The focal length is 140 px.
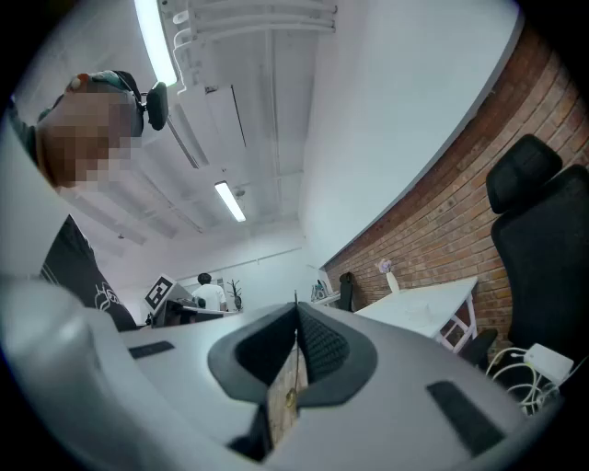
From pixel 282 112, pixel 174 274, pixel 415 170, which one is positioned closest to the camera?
pixel 415 170

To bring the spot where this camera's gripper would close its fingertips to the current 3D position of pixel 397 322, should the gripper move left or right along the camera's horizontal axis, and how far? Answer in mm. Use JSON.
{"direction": "right", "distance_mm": 552}

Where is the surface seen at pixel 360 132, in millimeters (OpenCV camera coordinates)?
(530, -840, 939)

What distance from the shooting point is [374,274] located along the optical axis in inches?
59.89

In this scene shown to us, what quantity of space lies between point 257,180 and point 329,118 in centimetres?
178.7

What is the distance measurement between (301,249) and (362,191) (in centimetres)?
283.7

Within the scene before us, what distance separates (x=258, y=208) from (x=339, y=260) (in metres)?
2.308

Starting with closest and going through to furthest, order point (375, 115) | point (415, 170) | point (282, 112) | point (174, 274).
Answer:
point (415, 170), point (375, 115), point (282, 112), point (174, 274)

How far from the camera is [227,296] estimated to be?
10.645 feet

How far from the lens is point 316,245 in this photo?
3145mm

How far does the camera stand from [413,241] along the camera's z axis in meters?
0.894

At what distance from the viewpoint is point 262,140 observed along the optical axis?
74.67 inches

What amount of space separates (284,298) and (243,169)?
9.922 ft

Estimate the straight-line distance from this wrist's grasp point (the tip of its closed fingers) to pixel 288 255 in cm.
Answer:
371.6

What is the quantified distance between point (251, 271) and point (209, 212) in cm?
192.2

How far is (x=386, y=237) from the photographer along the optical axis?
120.7 cm

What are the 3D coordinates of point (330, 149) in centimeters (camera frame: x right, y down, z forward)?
(40.7, -100.0, 146.1)

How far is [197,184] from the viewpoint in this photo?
91.41 inches

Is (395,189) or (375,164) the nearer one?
(395,189)

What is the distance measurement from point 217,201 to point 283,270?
7.921 ft

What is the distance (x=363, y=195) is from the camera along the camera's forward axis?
1.167 meters

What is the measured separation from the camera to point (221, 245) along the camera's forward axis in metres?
3.789

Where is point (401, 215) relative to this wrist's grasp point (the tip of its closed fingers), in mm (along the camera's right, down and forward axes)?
(857, -205, 853)

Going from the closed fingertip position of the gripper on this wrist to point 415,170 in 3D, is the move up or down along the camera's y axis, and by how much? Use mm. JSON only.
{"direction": "up", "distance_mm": 427}

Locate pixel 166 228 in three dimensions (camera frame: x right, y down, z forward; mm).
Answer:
(-3821, -174, 3209)

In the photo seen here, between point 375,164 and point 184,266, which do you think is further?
point 184,266

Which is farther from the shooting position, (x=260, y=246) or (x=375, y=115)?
(x=260, y=246)
